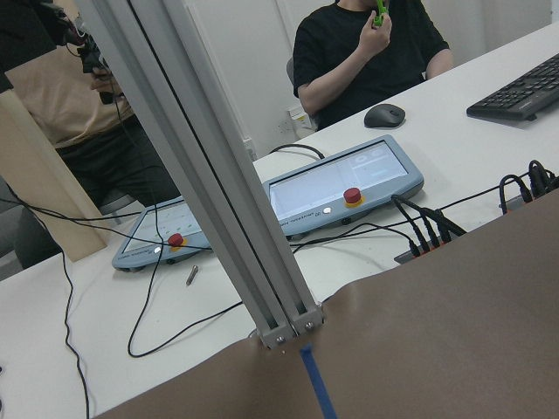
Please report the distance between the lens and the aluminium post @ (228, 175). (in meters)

About 0.324 m

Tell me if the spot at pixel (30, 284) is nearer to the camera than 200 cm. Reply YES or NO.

YES

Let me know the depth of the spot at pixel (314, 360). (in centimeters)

About 38.8 cm

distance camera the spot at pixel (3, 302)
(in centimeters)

About 96.3 cm

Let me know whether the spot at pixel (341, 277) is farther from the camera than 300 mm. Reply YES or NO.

YES

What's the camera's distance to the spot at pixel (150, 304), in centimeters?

About 74.2 cm

